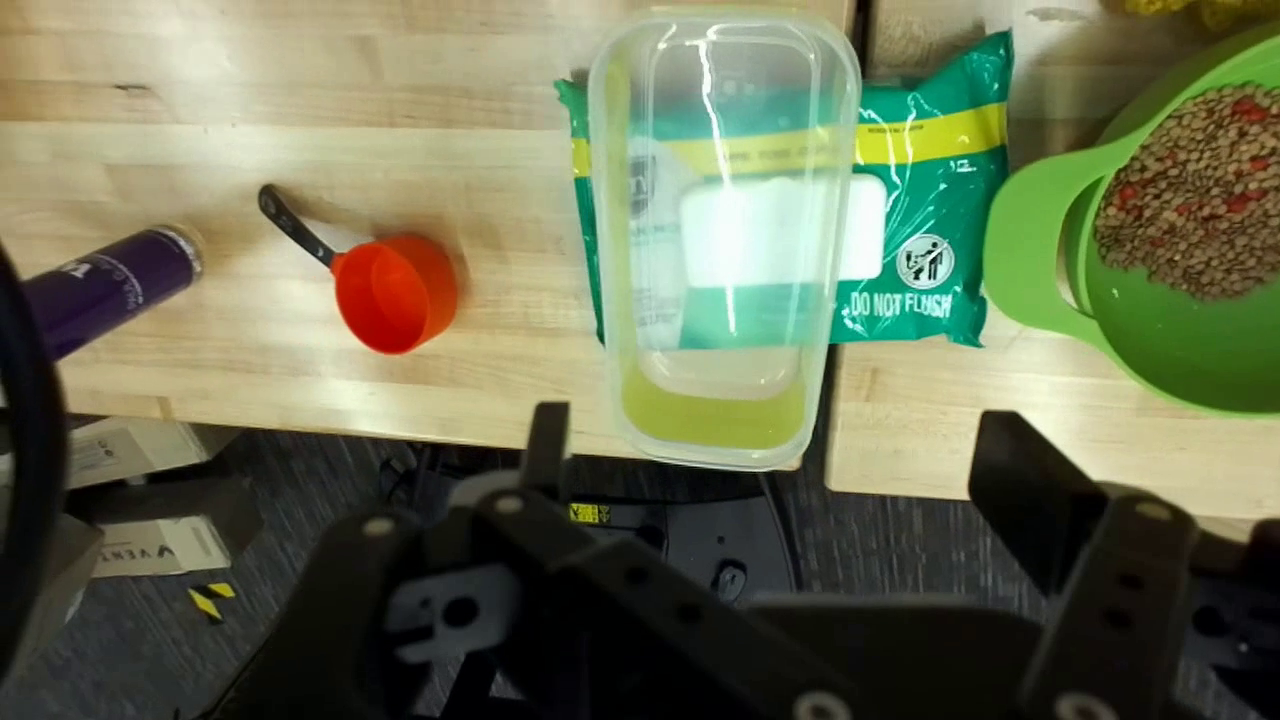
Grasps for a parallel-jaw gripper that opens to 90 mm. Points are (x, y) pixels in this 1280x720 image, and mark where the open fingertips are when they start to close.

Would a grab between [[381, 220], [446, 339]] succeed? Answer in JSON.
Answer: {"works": true}

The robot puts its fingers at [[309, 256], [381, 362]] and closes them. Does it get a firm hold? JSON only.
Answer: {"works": false, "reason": "slips"}

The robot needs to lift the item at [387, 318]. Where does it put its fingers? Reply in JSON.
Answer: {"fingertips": [[382, 220], [428, 346]]}

